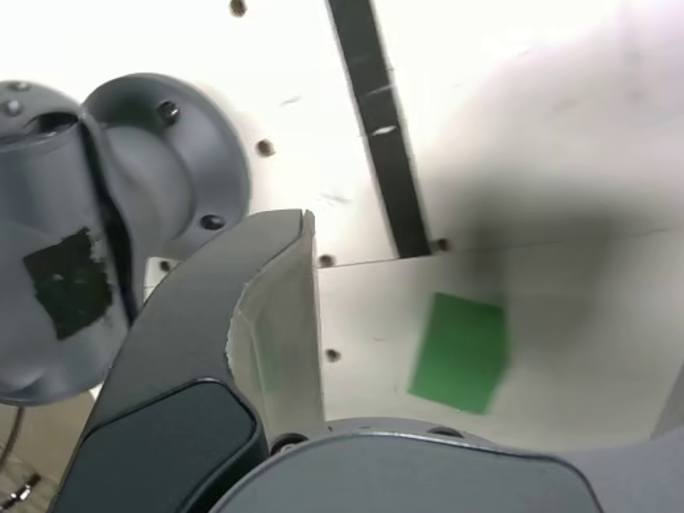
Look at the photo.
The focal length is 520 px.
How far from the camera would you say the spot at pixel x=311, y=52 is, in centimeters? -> About 23.5 cm.
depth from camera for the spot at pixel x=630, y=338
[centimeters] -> About 26.4 cm.
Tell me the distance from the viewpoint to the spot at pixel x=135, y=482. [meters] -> About 0.061 m.
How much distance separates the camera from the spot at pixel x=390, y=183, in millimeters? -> About 257 mm.
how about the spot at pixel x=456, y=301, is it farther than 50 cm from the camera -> No.
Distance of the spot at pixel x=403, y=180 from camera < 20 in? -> Yes.
